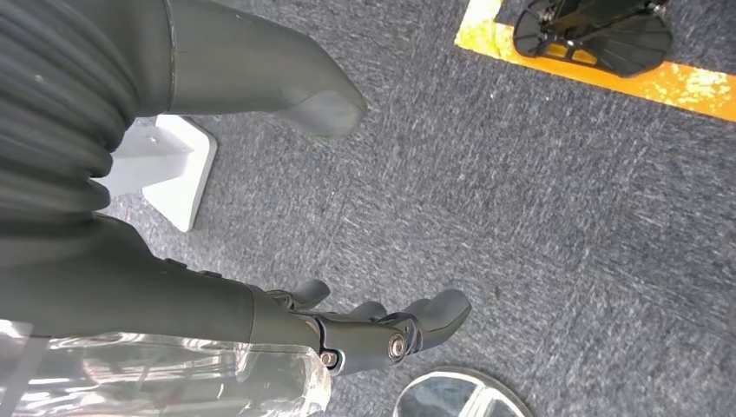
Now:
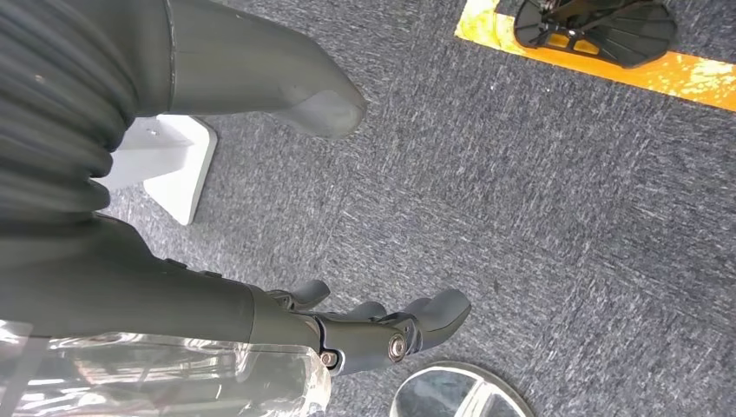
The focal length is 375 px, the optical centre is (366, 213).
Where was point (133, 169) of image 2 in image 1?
[132, 176]
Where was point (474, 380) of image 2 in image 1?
[475, 385]
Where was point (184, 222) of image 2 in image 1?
[184, 229]
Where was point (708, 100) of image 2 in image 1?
[704, 109]
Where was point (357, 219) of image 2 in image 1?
[358, 225]
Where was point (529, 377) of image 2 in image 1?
[531, 382]
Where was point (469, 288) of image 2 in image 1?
[471, 294]
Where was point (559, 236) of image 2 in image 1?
[559, 242]
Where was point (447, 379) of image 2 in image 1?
[449, 384]
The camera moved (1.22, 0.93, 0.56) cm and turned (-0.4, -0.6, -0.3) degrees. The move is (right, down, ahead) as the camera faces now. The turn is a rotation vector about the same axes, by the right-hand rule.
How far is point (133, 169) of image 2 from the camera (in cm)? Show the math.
In image 1: (132, 176)
Lens distortion: small
With the camera's turn undone = (132, 176) rotated by (0.4, 0.6, 0.3) degrees = (137, 172)
Shift in x = 137 - 133 = 4 px, too small to triangulate
Depth ≈ 99.0 cm
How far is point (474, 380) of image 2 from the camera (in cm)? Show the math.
In image 1: (475, 385)
Lens distortion: small
With the camera's turn undone = (475, 385) rotated by (0.4, 0.6, 0.3) degrees = (478, 383)
Shift in x = 478 - 474 = 4 px, too small to triangulate
Depth ≈ 77.3 cm
